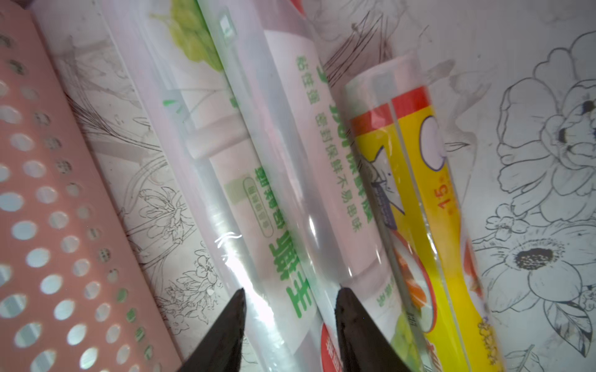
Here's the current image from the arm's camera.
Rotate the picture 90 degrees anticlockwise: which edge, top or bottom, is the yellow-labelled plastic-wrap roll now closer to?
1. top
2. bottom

1.

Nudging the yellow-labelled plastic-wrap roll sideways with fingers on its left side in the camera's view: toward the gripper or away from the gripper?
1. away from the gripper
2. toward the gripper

1.

